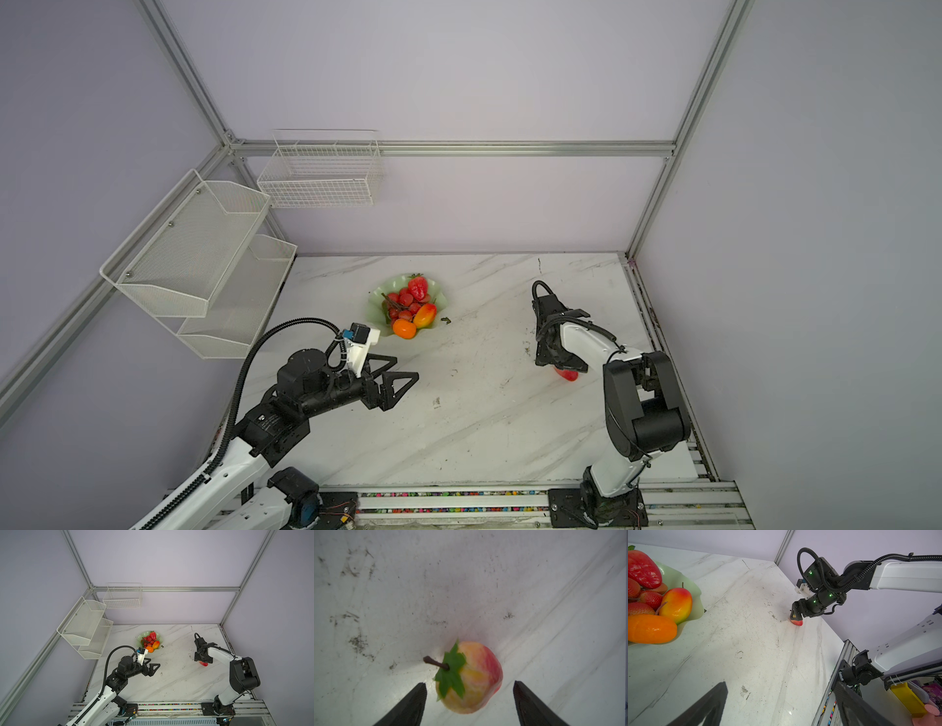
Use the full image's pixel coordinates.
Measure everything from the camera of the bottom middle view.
1. Up or down in my own frame, to aim at the paler strawberry at [477, 679]?
Up.
2. How far left or right should I steer the arm to line up with the paler strawberry at [477, 679]?
0.7 cm to the right.
3. Tell me how far into the scene the paler strawberry at [477, 679] sits, measured from the camera.
8.3 cm.
